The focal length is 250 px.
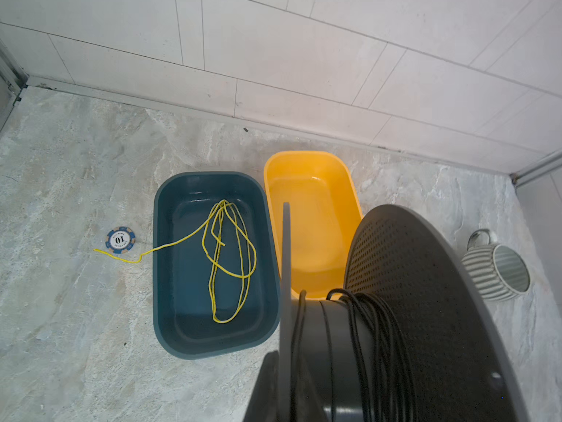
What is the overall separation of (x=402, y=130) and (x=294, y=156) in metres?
0.30

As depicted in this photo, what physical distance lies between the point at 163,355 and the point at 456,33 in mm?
635

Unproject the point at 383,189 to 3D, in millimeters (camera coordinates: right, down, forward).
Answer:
(226, -42, 548)

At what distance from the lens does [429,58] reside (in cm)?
44.0

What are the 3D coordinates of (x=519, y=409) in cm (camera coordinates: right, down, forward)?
(6.5, 5.0, 6.4)

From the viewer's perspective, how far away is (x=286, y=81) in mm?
479

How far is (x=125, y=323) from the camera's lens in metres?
0.34

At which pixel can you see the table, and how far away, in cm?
(55, 313), 32.2 cm

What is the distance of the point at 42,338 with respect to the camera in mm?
309

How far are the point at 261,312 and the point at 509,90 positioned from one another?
606 mm

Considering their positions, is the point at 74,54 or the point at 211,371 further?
the point at 74,54

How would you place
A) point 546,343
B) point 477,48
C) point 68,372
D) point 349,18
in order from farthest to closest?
1. point 546,343
2. point 477,48
3. point 349,18
4. point 68,372

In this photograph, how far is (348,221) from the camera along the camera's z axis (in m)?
0.46

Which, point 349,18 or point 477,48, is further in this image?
point 477,48

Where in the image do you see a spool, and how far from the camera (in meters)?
(435, 295), 0.097 meters

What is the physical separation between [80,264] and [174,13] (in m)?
0.38

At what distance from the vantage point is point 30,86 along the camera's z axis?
463 mm

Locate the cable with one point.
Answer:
[382,332]

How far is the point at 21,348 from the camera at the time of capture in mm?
300

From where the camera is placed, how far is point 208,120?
0.51 m
